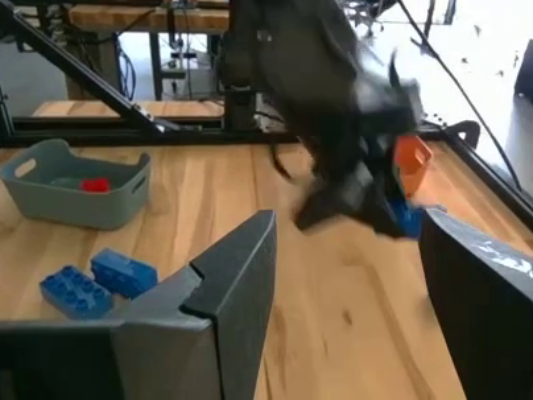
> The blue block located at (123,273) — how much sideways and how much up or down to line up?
19cm to the left and 18cm down
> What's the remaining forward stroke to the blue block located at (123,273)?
Roughly 24cm
